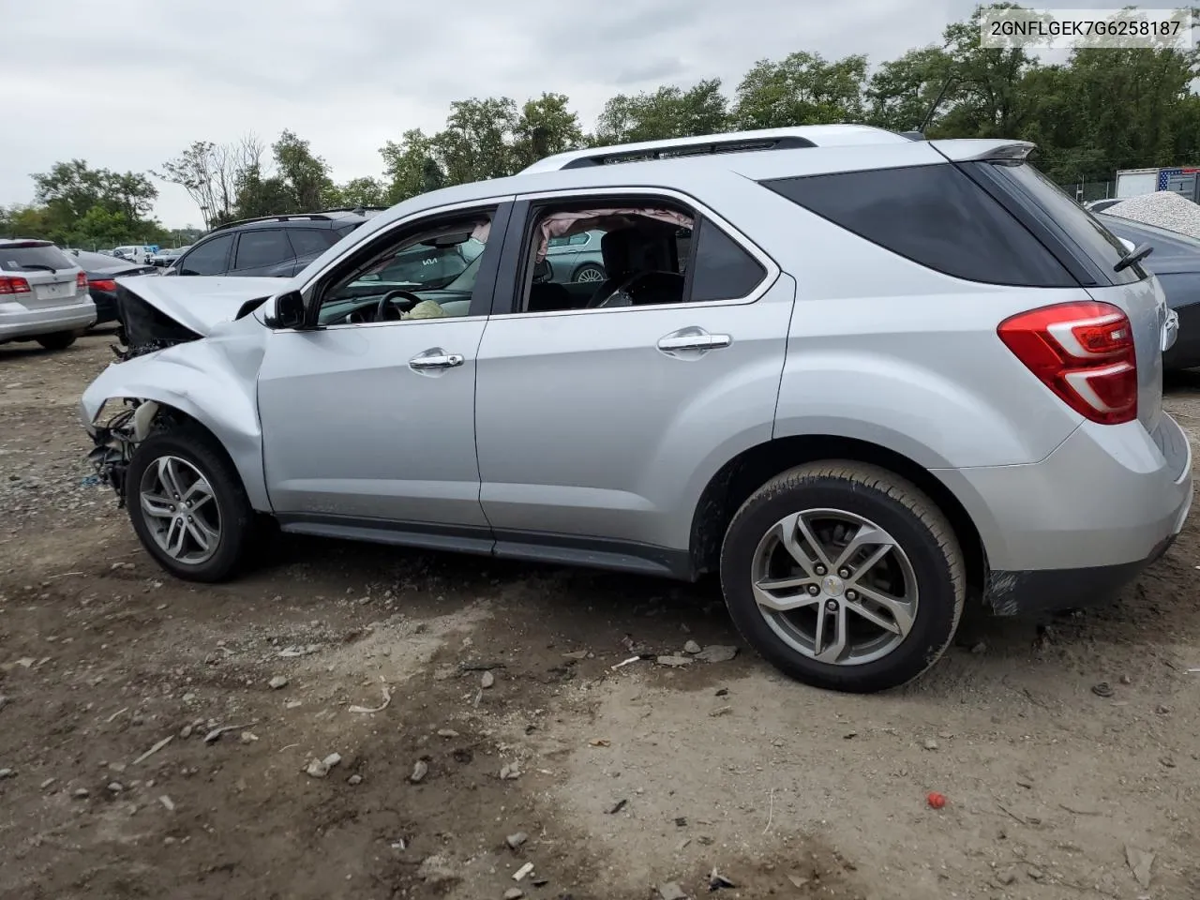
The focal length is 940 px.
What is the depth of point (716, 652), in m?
3.492
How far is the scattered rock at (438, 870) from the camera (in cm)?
243.6
